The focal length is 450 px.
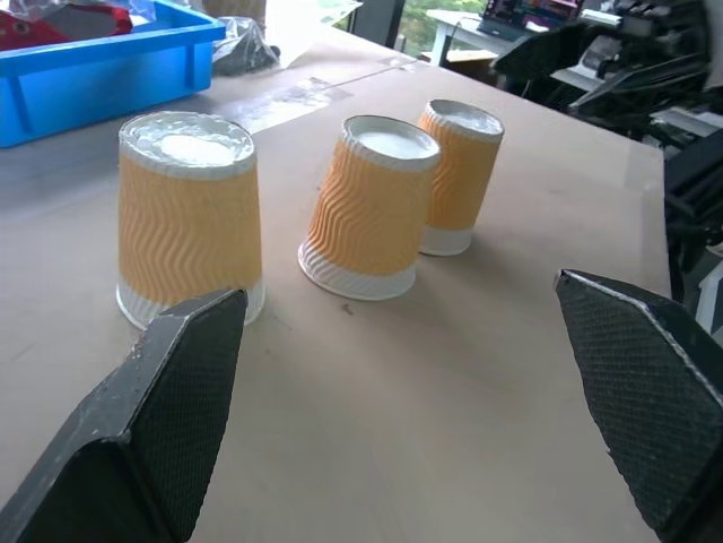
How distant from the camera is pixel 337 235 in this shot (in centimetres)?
24.6

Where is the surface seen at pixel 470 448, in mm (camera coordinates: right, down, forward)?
(48, 77, 195)

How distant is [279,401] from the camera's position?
0.191m

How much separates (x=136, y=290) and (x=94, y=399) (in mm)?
158

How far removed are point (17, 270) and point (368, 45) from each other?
66.4 cm

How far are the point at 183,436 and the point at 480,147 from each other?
250 millimetres

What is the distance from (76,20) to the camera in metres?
0.326

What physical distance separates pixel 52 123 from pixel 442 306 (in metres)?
0.293

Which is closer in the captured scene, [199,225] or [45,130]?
[199,225]

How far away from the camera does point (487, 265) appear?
0.313 meters

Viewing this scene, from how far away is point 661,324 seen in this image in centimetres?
6.8

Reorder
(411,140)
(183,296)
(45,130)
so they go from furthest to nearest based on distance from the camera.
(45,130) → (411,140) → (183,296)

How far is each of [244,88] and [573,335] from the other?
463mm

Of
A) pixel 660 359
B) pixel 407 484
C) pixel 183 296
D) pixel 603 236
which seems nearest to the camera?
pixel 660 359

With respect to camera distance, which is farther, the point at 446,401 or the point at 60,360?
the point at 446,401

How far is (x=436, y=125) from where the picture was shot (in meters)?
0.268

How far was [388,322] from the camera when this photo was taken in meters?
0.246

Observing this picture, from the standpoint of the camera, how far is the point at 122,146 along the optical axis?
0.176 meters

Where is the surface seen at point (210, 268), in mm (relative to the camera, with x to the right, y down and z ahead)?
(-67, -2, 199)

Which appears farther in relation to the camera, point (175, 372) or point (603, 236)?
point (603, 236)

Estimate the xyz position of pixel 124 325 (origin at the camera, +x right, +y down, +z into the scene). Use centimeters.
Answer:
(-10.8, 2.4, 20.3)

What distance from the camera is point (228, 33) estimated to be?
0.447 metres
